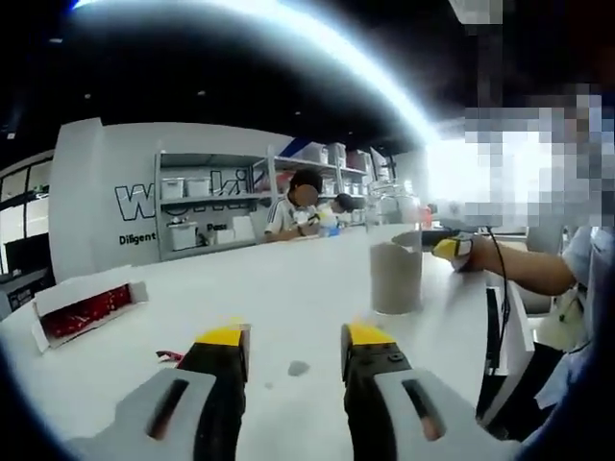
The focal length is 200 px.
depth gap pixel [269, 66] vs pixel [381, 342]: 1.6 metres
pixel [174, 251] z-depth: 1.8 metres
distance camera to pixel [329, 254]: 0.7 metres
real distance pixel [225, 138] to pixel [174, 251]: 1.9 metres
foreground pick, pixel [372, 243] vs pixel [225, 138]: pixel [372, 243]
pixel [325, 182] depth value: 3.6 metres
